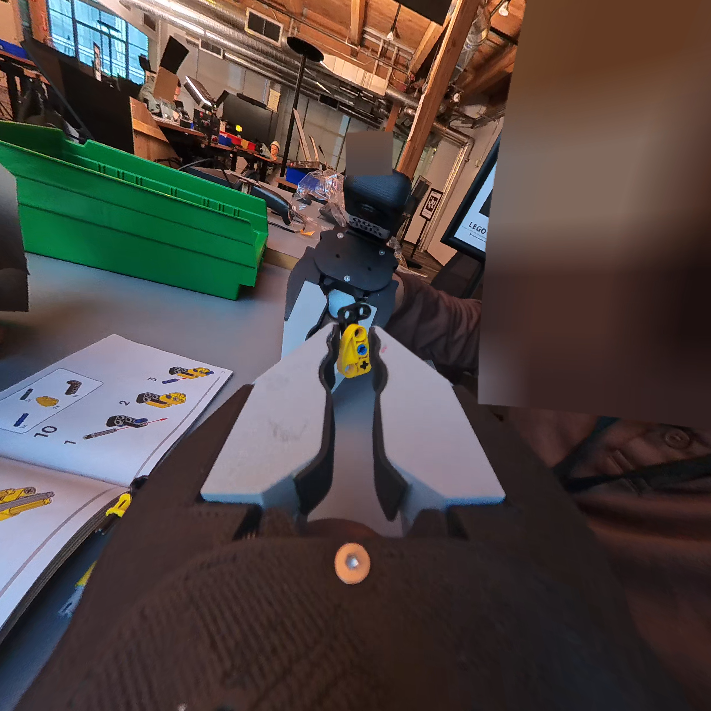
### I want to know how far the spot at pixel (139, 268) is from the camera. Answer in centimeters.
34.0 centimetres

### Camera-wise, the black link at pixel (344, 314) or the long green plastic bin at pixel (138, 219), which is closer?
the black link

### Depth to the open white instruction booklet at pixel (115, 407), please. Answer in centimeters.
19.2 centimetres

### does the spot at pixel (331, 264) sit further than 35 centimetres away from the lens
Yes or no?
no

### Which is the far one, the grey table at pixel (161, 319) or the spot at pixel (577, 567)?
the grey table at pixel (161, 319)

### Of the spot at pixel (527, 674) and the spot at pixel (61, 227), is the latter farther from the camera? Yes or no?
yes

